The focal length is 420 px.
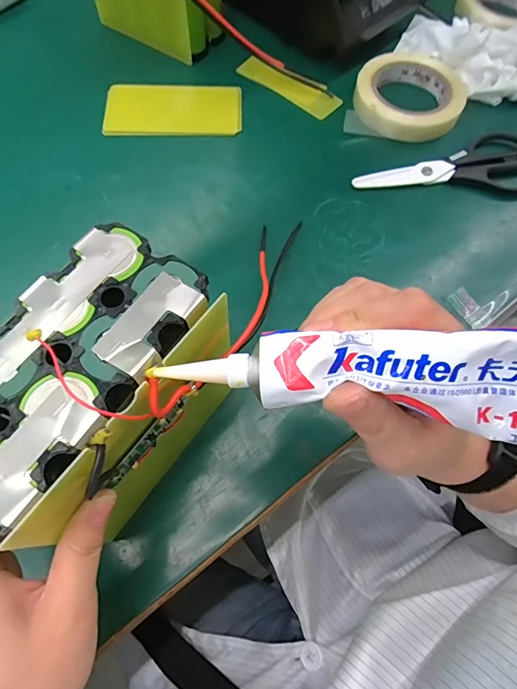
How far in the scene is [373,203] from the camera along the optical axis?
0.400 meters

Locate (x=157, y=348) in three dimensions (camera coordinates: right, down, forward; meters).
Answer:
(-0.044, 0.002, 0.184)

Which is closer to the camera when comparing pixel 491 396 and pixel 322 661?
pixel 491 396

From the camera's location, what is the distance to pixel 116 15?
1.563 ft

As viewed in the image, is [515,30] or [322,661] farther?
[515,30]

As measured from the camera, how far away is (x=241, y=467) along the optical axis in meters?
0.301

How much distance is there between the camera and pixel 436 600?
0.282 metres

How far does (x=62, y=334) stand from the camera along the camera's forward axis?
7.29 inches

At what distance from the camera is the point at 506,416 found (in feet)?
0.498

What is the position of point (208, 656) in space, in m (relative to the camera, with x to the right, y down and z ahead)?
(-0.045, 0.279, 0.375)

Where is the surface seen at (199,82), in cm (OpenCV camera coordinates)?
(-6.7, -29.6, 47.3)

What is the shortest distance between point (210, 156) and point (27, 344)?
0.310 m

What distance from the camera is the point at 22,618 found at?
0.181m

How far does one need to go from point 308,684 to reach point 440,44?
0.635m

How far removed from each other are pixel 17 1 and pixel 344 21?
0.391m

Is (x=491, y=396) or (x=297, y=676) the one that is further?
(x=297, y=676)

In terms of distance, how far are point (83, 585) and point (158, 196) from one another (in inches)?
12.68

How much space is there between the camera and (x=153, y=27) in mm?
460

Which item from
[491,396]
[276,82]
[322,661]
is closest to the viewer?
[491,396]

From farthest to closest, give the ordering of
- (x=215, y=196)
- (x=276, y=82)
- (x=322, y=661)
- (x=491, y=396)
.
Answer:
(x=276, y=82) → (x=215, y=196) → (x=322, y=661) → (x=491, y=396)

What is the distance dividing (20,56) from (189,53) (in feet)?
0.654

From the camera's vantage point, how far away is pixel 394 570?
0.344 meters

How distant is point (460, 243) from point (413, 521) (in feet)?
0.856
